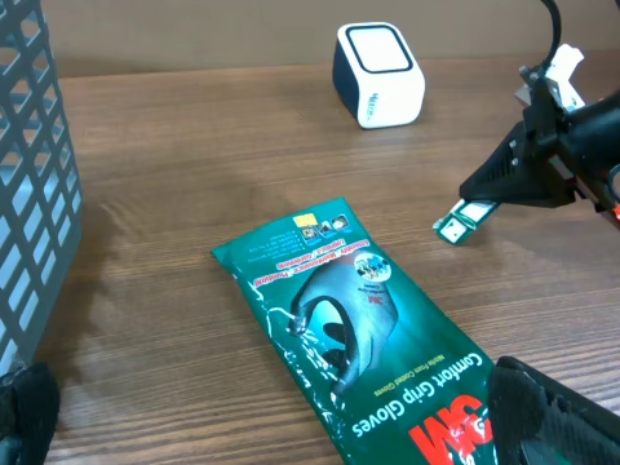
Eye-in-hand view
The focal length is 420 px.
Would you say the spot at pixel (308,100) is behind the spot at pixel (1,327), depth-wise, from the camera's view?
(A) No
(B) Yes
B
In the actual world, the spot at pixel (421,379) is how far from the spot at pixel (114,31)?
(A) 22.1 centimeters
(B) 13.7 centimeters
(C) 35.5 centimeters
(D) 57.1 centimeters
D
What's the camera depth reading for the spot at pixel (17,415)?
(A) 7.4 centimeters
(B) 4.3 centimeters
A
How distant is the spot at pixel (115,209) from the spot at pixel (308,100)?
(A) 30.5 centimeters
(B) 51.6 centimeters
A
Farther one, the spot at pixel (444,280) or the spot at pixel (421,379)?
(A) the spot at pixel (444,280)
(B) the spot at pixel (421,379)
A
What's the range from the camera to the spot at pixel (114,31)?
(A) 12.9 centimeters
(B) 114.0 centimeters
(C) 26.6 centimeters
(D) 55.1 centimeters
D
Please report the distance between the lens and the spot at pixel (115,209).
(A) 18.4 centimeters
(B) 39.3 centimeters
B
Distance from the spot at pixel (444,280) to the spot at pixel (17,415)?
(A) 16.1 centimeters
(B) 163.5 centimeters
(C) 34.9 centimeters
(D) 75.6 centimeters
C
